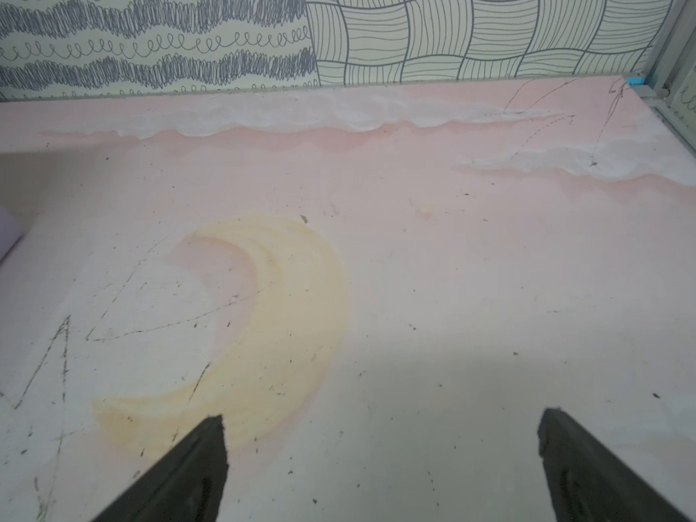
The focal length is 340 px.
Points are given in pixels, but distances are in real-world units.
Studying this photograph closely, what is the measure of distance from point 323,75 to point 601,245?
1.192ft

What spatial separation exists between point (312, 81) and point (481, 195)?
0.289 metres

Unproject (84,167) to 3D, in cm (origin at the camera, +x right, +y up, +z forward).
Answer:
(-23.8, 8.1, 32.9)

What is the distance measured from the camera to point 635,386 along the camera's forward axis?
0.530 ft

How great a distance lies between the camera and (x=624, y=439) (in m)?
0.150

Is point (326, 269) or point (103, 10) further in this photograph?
point (103, 10)

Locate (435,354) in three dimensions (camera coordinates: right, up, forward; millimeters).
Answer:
(49, -48, 186)

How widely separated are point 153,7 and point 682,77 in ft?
1.957

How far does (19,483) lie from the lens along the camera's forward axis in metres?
0.179

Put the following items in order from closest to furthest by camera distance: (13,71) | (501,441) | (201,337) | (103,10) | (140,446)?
(501,441) < (140,446) < (201,337) < (103,10) < (13,71)

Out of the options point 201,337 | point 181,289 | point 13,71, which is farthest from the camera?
point 13,71

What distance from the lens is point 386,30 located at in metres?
0.379

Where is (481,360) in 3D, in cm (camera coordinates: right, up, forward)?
(7.3, -5.0, 18.0)

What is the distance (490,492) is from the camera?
147mm

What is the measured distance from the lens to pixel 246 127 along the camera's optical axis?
0.348 metres

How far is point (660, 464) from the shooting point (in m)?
0.143

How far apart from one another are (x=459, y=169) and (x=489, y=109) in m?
0.102

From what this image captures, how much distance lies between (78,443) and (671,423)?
0.286 m

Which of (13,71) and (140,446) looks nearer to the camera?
(140,446)

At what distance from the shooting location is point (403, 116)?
334 mm

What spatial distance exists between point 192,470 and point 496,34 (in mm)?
458

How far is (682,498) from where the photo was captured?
0.443 ft

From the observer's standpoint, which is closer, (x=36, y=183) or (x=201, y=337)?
(x=201, y=337)
